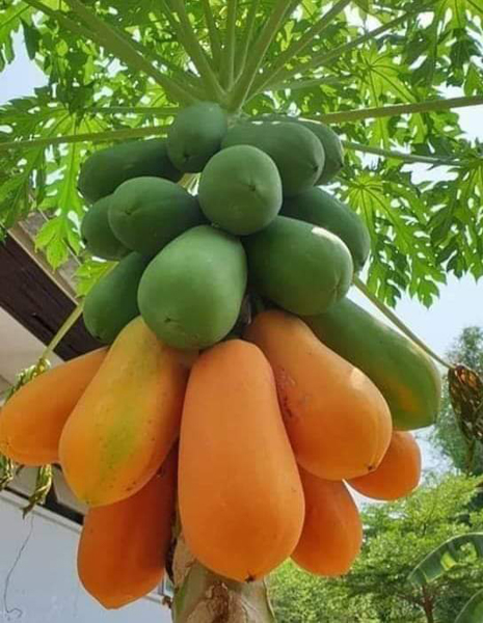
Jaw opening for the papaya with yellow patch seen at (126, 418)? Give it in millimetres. Maybe 113 mm.
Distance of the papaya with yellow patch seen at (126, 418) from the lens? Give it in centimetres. Roughly 124.0 cm.
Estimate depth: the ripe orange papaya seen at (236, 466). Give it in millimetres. 1165 mm from the camera.
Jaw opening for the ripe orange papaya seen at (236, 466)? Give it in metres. Approximately 0.120 m.
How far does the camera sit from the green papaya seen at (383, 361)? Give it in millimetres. It's roughly 1414 mm from the lens.
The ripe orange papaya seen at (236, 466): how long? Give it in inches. Estimated 9.8 in.
